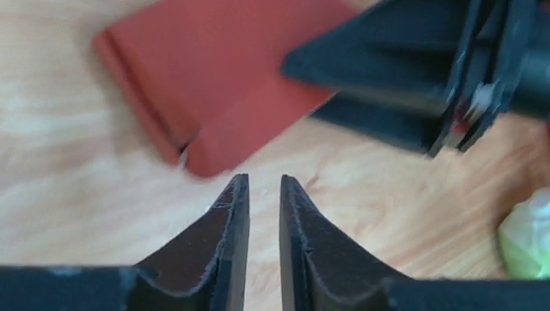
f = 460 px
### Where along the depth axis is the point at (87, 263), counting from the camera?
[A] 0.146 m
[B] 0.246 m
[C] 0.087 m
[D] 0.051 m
B

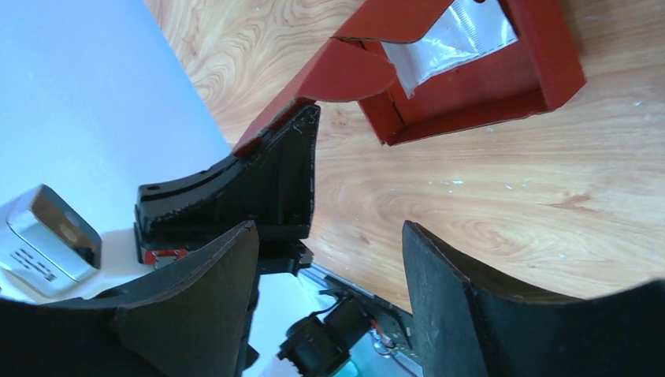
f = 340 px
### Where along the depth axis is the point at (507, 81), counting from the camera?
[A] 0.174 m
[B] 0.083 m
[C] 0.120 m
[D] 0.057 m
A

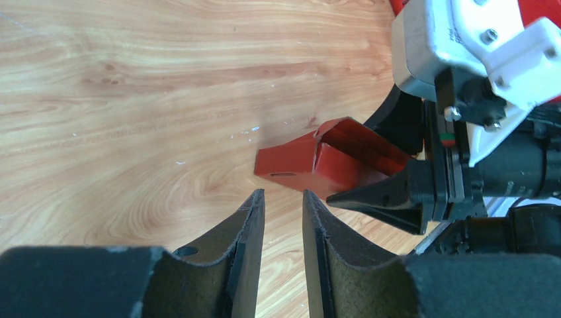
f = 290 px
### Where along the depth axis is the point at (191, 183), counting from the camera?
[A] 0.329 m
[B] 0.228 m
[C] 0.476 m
B

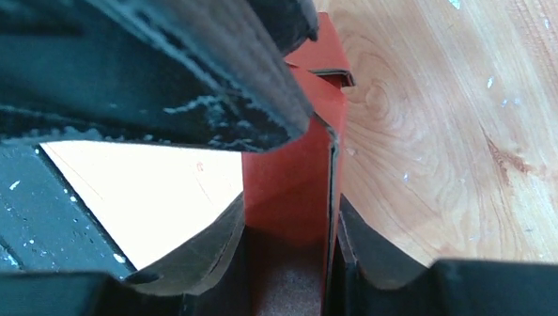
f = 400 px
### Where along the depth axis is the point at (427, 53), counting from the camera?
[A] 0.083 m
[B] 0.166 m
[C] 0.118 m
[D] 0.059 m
B

